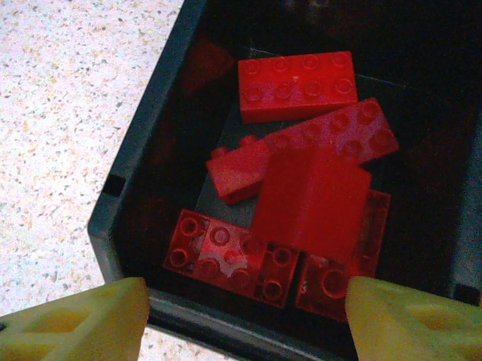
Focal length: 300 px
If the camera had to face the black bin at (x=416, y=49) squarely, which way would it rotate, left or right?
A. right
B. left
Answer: A. right
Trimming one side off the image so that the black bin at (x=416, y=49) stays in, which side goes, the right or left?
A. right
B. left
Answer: B. left
